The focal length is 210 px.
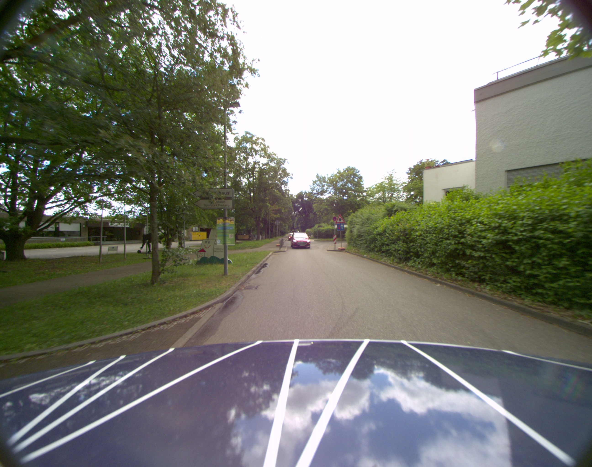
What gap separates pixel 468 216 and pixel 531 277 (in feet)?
8.16

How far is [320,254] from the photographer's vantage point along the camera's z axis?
15.8 meters

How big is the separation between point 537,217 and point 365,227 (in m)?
9.30

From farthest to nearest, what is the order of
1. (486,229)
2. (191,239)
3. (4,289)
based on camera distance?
(191,239) > (4,289) > (486,229)

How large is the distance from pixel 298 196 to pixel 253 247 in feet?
182

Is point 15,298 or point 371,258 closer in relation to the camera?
point 15,298

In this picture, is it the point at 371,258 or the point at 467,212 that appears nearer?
the point at 467,212

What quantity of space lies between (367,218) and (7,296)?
16.0 metres

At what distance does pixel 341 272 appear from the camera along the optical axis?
852cm

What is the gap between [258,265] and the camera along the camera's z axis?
10.1m

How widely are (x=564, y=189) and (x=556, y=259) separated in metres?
2.34

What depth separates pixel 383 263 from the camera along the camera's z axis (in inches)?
379

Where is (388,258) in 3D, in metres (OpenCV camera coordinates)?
(4.47, 1.13, 10.18)

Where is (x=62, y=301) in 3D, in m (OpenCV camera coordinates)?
(-5.63, 1.57, 4.99)

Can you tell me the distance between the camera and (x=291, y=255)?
15715 millimetres

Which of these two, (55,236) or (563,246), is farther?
(55,236)

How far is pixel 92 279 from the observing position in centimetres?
858

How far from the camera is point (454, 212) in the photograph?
22.0 ft

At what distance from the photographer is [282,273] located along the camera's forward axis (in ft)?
28.7

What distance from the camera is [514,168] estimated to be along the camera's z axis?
929 centimetres

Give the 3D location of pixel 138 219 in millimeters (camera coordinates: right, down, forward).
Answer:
(-16106, -1700, 21069)

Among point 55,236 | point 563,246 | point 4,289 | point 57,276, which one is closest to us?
point 563,246

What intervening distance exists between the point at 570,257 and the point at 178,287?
8455 mm
